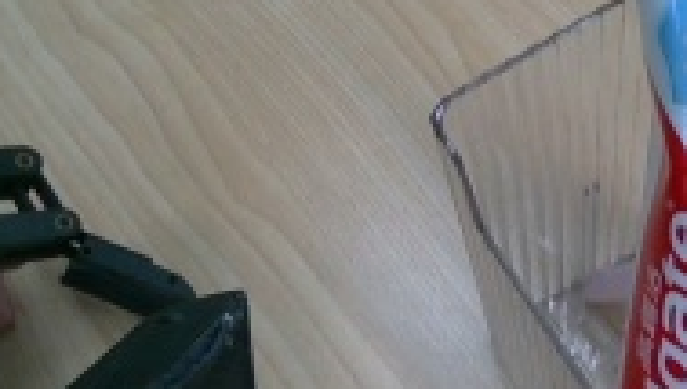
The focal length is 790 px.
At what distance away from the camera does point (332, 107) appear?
1.092 ft

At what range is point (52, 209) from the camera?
0.27 meters

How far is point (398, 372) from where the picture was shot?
0.26 metres

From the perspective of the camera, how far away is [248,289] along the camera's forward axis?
0.29 meters

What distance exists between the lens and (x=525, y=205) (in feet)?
0.71

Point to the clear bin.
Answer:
(510, 216)

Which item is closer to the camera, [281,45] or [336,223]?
[336,223]

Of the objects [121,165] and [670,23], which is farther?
[121,165]

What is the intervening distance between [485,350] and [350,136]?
109mm

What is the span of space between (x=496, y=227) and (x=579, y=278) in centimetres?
5.4

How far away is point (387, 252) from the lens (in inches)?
11.23

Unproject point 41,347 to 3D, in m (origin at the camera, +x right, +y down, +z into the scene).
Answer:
(-0.103, 0.054, 0.295)

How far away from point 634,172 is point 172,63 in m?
0.22

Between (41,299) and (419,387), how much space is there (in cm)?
14.4

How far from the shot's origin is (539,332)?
16.8 centimetres

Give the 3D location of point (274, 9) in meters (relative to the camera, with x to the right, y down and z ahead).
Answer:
(-0.028, -0.082, 0.376)

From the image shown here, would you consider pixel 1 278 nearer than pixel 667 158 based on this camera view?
No

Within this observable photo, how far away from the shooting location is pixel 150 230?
316 millimetres
